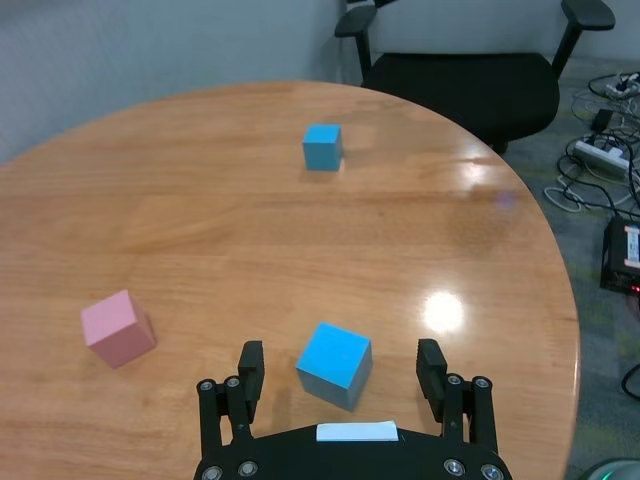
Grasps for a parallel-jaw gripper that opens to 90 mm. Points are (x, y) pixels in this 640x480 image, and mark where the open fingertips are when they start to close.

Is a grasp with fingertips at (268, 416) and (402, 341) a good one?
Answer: Yes

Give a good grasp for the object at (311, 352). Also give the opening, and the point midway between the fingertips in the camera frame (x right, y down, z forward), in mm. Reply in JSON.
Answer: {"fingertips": [[296, 357], [383, 394]], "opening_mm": 52, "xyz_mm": [12, 72, 215]}

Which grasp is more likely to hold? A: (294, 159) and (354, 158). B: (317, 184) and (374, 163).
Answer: A

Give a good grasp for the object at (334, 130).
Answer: [[298, 155], [352, 156]]

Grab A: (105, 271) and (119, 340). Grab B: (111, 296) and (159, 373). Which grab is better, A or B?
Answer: B

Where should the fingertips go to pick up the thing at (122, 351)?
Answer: [[85, 357], [165, 315]]

